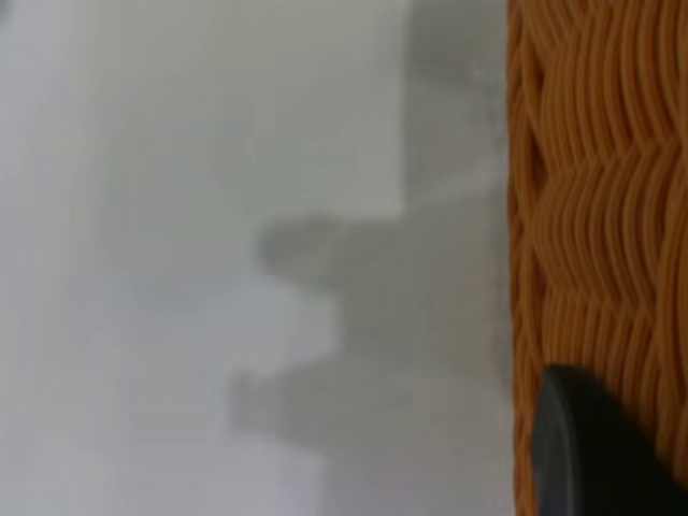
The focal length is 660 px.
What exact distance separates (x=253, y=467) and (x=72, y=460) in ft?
0.27

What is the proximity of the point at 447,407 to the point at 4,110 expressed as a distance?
0.25 m

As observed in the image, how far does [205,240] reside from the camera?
0.30 meters

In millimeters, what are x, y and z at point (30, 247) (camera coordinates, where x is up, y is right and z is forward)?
(8, -148, 306)

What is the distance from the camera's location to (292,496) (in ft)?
0.99

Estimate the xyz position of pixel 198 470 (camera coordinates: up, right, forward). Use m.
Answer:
(-0.094, -0.070, 0.304)

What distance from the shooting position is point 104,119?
30.6cm

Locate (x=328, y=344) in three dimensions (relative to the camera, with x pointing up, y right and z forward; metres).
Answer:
(-0.036, -0.011, 0.303)

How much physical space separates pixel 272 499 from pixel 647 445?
234 mm

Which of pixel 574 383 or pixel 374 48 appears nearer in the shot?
pixel 574 383

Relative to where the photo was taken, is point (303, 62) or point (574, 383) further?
point (303, 62)

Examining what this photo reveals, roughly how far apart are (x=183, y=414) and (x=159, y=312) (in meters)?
0.05

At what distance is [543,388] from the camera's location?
0.396ft

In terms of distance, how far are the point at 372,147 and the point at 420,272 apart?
0.200 feet

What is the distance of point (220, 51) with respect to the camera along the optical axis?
304 millimetres

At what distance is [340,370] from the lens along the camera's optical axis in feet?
0.99

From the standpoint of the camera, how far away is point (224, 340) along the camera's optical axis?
0.30 metres

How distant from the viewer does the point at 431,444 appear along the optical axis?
30.2cm

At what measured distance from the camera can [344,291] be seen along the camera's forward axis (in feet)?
0.99

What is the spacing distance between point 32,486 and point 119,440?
45mm
